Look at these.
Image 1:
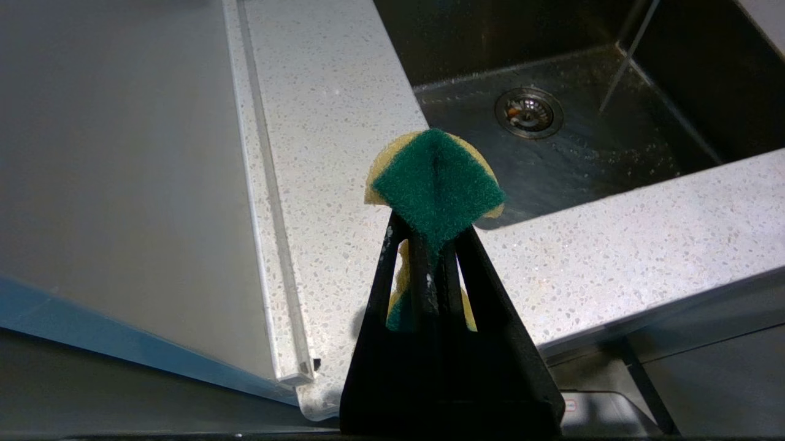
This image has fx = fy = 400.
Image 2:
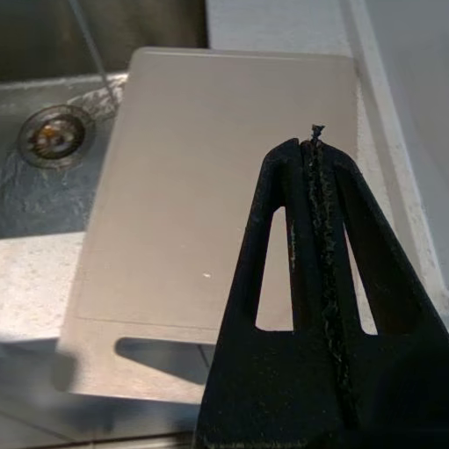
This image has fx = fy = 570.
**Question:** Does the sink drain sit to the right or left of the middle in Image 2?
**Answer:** Left.

